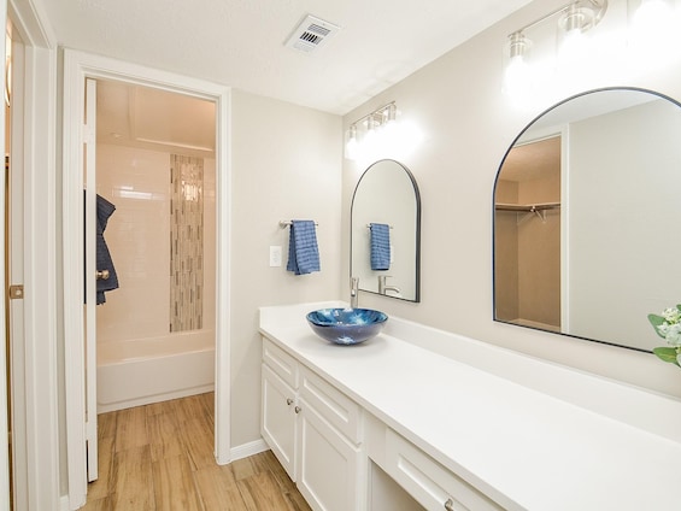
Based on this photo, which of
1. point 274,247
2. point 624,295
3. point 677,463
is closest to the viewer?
point 677,463

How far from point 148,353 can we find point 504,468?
3448 mm

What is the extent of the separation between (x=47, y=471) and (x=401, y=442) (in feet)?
5.66

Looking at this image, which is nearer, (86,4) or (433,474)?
(433,474)

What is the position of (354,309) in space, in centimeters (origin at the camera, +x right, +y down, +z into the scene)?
(9, 32, 211)

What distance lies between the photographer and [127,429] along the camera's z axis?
99.0 inches

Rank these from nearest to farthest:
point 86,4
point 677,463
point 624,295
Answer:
point 677,463, point 624,295, point 86,4

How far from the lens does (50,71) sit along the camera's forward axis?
1.65 meters

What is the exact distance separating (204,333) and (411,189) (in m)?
2.80

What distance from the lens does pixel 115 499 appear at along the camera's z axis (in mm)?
1834

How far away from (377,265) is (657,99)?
143 centimetres

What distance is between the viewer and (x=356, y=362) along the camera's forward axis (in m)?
1.52

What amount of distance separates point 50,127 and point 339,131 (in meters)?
1.56

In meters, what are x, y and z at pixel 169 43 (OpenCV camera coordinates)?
(-0.78, -0.98, 1.65)

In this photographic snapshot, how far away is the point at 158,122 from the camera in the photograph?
9.37ft

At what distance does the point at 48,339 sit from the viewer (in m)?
1.67

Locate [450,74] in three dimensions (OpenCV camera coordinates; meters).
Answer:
(0.51, -0.85, 1.60)

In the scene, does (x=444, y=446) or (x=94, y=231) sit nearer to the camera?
(x=444, y=446)

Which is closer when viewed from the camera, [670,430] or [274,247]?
[670,430]

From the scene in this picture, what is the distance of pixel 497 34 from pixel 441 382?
141 cm

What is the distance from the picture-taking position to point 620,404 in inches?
39.2

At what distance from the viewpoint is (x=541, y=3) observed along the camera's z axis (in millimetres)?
1228

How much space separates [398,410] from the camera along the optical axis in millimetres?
1085
